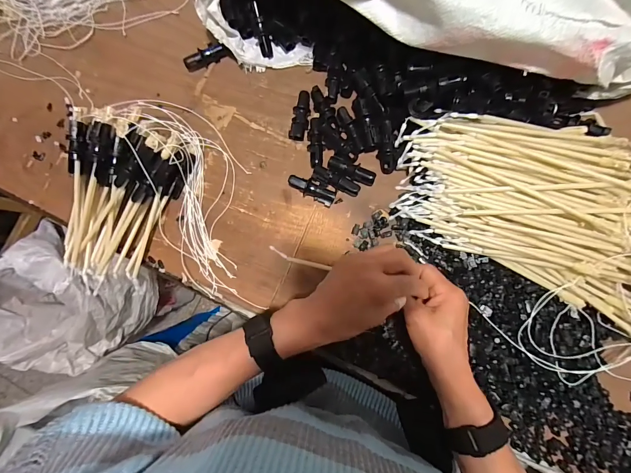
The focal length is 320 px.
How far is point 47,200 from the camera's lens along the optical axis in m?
0.47

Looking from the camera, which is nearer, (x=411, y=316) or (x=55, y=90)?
(x=411, y=316)

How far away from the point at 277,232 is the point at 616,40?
0.41 m

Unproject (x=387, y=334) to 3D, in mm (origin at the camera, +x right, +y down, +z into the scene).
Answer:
(92, 124, 407)

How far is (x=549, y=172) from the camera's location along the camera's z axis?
0.36 metres

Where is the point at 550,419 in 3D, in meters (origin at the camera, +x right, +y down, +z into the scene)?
(0.275, 0.214, 0.375)

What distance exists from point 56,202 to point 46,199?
0.01 meters

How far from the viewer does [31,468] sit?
21.8 cm

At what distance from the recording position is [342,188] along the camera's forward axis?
42.8 cm

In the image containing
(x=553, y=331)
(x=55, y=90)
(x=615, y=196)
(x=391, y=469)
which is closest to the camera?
(x=391, y=469)

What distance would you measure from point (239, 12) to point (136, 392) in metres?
0.48

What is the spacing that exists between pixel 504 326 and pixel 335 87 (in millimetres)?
380

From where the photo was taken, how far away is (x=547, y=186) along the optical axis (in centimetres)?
35.7

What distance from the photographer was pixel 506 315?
0.39m

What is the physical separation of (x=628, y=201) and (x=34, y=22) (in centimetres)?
83.4

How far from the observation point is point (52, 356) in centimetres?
76.8

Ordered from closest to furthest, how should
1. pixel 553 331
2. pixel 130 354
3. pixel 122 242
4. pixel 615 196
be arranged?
pixel 615 196 → pixel 553 331 → pixel 122 242 → pixel 130 354

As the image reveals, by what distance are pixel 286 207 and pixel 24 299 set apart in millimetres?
747

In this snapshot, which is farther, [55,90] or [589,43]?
[55,90]

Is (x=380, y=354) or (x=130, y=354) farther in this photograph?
(x=130, y=354)

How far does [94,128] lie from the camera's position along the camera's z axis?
0.38 metres

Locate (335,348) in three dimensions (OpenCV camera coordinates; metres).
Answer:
(0.025, 0.140, 0.404)

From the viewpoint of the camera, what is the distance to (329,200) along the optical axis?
0.43 metres
